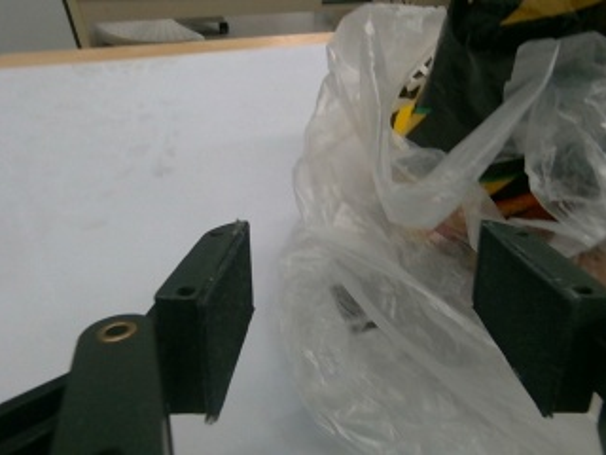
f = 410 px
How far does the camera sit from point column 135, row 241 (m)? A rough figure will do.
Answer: 0.22 meters
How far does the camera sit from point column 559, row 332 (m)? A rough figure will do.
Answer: 0.07 meters
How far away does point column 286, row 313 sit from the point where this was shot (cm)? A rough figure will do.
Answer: 19 centimeters
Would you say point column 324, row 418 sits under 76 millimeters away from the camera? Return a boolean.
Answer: false
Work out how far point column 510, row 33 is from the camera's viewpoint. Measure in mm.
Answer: 112 millimeters
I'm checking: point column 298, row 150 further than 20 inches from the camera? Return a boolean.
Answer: false
